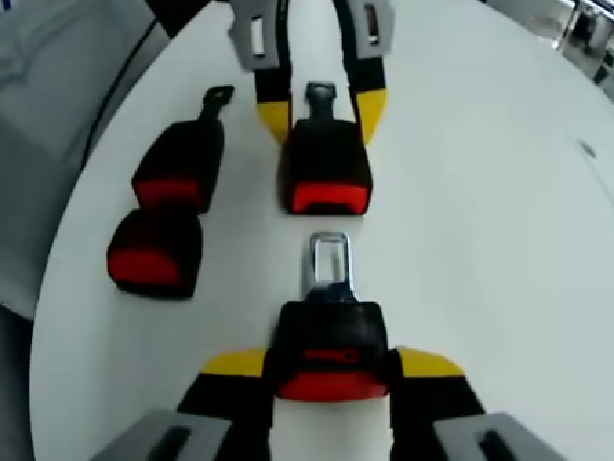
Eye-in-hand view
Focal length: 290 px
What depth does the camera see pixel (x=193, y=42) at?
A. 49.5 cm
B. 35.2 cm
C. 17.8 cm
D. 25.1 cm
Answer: B
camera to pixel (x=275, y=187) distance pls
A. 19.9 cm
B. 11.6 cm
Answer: A
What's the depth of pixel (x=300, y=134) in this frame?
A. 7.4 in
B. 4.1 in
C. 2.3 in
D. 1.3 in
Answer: A
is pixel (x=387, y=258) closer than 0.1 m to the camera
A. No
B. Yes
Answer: A
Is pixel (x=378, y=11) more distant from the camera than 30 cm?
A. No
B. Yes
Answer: A
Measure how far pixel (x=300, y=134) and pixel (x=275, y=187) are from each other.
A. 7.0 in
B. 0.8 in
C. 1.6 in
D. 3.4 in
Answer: C
